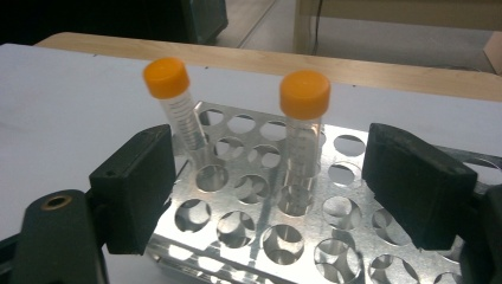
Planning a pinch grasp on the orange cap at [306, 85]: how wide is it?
1.9 cm.
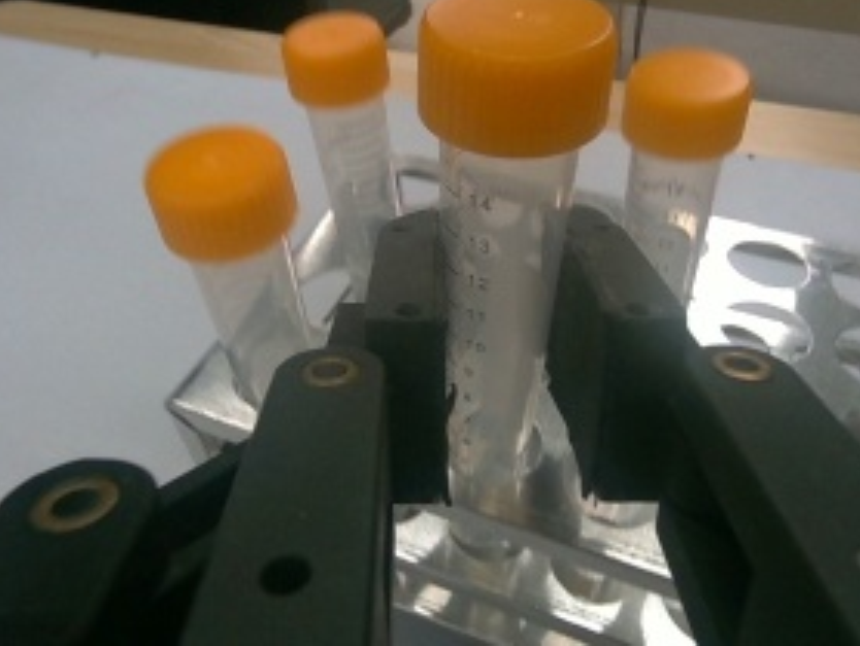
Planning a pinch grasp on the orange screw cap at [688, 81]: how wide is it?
1.9 cm.
